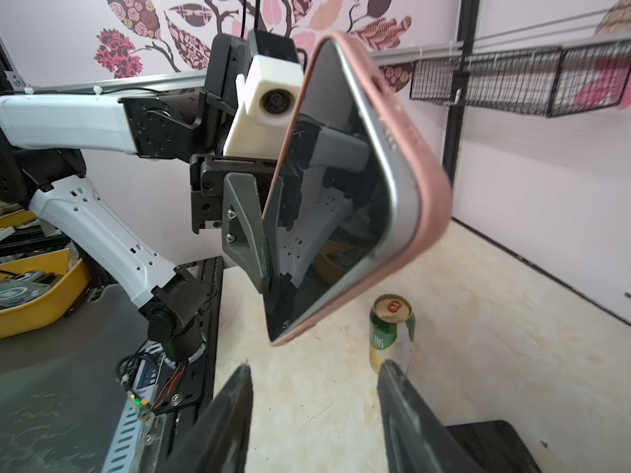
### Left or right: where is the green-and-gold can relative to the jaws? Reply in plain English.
Right, judging by the image.

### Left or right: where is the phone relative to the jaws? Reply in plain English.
Right, judging by the image.

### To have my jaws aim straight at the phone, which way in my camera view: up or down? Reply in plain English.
Up, toward the phone.

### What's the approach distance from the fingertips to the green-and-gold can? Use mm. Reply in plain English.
Estimated 213 millimetres.

